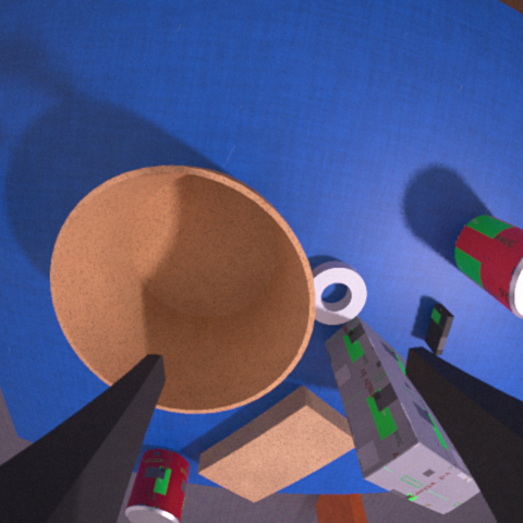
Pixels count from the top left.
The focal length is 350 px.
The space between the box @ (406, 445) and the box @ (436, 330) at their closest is 3.2 cm.
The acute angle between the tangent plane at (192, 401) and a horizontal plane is 86 degrees.
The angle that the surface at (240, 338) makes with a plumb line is 8 degrees.
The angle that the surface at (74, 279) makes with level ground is 85 degrees.
